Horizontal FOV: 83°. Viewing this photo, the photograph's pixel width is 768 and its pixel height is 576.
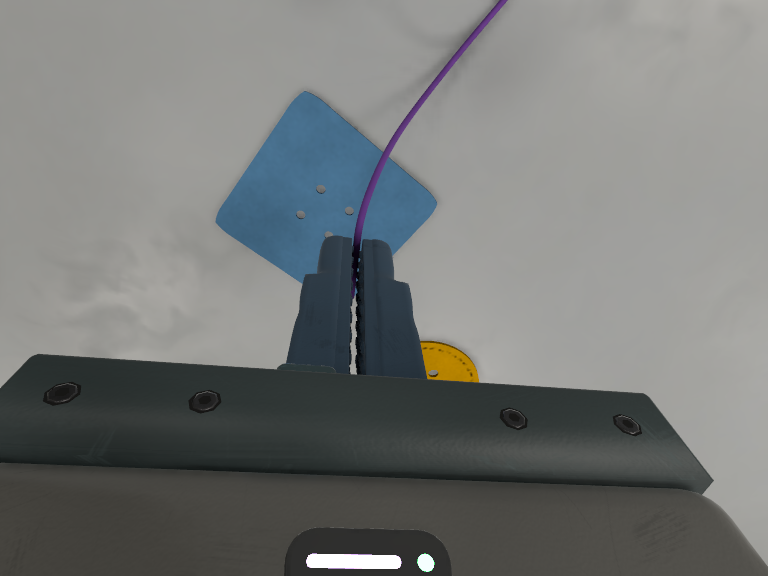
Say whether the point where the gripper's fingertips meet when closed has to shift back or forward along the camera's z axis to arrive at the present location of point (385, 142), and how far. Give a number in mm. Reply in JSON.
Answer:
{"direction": "forward", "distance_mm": 53}

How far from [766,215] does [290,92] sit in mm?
256

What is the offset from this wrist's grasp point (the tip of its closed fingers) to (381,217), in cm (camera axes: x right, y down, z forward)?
(1.0, -2.8, 7.1)

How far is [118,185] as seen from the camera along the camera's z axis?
22.8 cm

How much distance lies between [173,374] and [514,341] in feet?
0.785

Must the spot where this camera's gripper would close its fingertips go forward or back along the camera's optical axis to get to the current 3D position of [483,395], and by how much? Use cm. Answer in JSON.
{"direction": "back", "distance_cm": 8.6}

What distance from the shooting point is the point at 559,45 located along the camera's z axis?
0.194 meters

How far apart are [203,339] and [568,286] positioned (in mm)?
229

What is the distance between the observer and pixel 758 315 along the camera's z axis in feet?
0.877

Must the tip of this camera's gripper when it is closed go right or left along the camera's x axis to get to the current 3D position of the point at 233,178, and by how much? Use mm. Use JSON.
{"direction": "left", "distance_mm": 67}

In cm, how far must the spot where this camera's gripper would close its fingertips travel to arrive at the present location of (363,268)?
2.5

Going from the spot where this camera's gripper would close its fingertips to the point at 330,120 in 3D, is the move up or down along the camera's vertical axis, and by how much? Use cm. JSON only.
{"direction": "up", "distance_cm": 7.0}

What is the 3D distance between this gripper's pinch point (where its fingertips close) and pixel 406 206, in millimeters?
79

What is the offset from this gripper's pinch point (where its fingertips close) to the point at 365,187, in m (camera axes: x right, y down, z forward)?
(0.001, -0.042, 0.063)

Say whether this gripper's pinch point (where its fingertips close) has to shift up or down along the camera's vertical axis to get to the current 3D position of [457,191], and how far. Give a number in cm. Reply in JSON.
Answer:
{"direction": "up", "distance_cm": 4.1}

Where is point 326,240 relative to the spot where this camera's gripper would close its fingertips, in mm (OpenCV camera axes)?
(-9, -7, -11)

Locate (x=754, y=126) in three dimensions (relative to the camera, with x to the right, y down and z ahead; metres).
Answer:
(0.179, -0.078, 0.211)

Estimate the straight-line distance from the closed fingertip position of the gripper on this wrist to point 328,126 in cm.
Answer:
8.4

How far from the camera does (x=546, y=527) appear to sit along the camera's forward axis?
0.187 feet

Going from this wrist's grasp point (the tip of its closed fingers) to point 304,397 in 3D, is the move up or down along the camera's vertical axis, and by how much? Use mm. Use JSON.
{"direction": "down", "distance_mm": 28}
